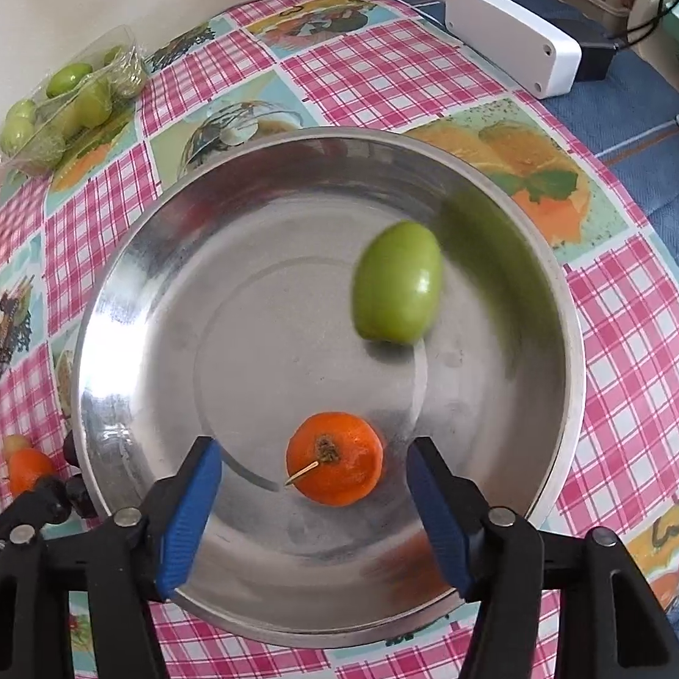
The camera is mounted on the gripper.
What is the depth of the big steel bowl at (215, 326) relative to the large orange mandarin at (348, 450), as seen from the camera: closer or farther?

farther

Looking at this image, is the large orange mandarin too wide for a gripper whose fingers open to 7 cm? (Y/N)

N

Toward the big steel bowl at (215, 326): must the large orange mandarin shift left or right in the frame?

left

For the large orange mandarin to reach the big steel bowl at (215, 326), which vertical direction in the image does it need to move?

up

